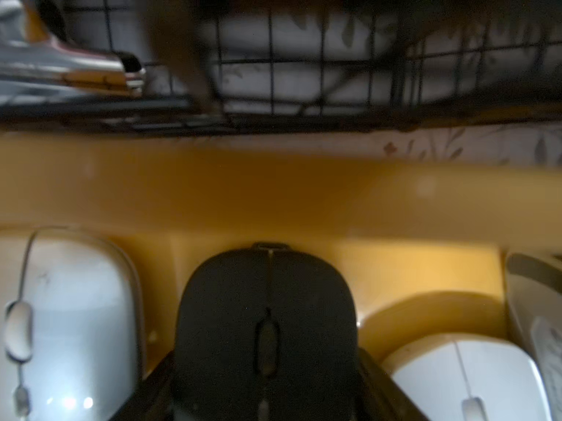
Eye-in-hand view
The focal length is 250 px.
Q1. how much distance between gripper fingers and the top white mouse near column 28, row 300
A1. 3.1 in

